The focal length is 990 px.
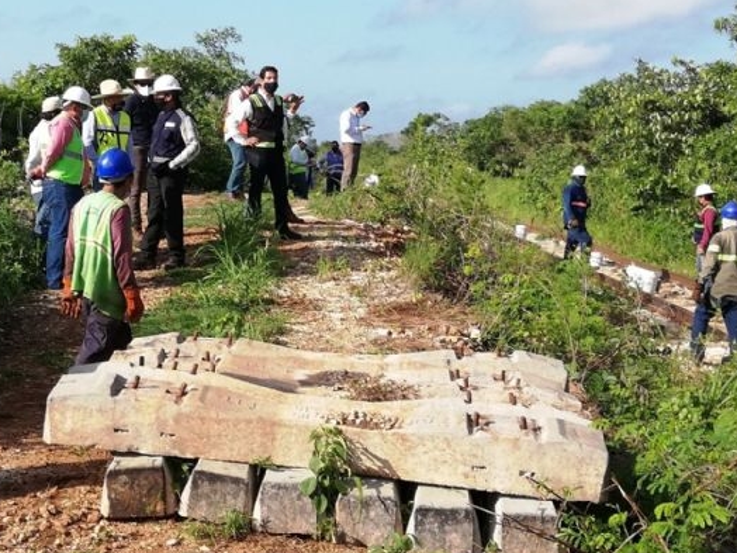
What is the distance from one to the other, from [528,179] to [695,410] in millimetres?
17576

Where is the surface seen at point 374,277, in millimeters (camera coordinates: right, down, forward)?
(57, 13, 9165)

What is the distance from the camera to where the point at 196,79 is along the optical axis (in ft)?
61.2

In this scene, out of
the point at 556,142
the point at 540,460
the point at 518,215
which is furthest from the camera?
the point at 556,142

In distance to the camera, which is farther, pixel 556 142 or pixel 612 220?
pixel 556 142

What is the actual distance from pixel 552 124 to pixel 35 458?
22.6 meters

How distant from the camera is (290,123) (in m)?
16.0

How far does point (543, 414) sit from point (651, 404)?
1950mm

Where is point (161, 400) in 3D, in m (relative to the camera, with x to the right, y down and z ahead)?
(-0.91, 0.54, 4.32)

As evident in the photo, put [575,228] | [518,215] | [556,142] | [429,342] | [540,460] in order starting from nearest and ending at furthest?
[540,460], [429,342], [575,228], [518,215], [556,142]

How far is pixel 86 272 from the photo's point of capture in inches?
201

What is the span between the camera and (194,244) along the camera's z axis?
10042mm

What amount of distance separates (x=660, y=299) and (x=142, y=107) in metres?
6.78

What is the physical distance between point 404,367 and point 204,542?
1672mm

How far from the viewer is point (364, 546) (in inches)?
165

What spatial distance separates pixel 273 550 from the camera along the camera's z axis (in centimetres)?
410

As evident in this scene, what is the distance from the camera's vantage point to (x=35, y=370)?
659cm

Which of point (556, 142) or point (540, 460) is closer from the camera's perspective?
point (540, 460)

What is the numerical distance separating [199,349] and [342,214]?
7163 mm

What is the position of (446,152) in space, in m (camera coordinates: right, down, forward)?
(0.85, -1.35, 10.79)

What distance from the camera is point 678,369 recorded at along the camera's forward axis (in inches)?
271

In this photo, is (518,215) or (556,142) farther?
(556,142)

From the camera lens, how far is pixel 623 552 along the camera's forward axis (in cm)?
370
